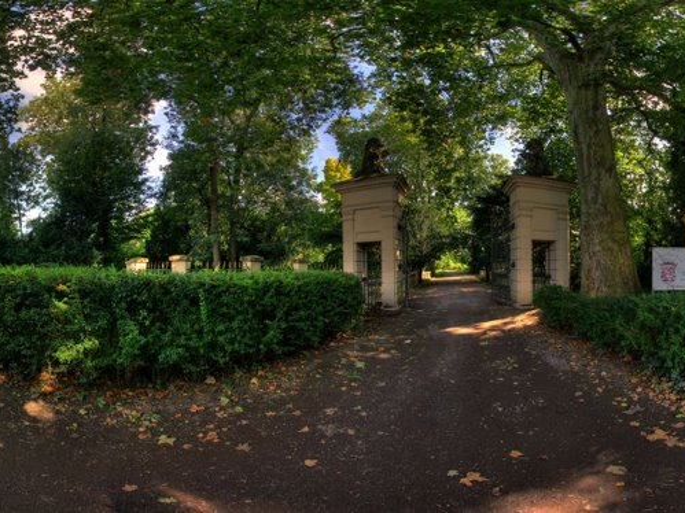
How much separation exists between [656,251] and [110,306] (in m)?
8.42

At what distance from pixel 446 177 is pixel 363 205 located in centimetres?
906

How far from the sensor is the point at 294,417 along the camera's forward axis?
6684mm

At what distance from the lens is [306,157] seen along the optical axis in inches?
1219

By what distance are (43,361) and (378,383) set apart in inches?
163

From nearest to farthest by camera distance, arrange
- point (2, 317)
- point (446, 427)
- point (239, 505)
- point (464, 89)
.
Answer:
point (239, 505)
point (446, 427)
point (2, 317)
point (464, 89)

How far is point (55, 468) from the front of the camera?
5514mm

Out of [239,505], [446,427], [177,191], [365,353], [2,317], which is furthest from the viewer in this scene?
[177,191]

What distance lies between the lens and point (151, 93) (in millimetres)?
13482

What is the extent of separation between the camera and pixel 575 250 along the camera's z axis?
20.5m

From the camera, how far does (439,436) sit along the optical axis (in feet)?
19.7

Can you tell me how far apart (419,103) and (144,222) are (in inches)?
753

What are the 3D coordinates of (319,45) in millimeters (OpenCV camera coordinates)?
(-515, -4826, 13339)

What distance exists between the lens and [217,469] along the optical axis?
5.40 m

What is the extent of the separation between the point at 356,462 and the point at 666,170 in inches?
760

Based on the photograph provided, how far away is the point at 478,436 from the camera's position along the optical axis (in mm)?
5964

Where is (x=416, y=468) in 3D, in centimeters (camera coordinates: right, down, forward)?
(69, 195, 532)

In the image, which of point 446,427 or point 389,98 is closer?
point 446,427

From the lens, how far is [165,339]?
7.17m

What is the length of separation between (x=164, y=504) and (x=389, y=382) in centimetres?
373

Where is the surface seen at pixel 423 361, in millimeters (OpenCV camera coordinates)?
(1229, 1580, 8684)

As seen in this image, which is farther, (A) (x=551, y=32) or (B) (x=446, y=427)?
(A) (x=551, y=32)

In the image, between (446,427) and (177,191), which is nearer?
(446,427)
